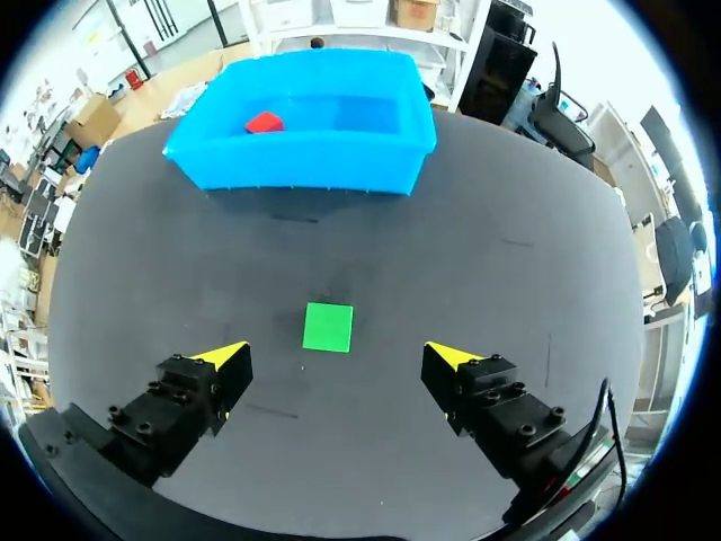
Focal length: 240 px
Question: I need the width of the green cube seen at (328, 327). I need it in mm. Number only.
Answer: 29

Question: i need the depth for the green cube seen at (328, 327)
I need it in mm. Number only.
Answer: 140

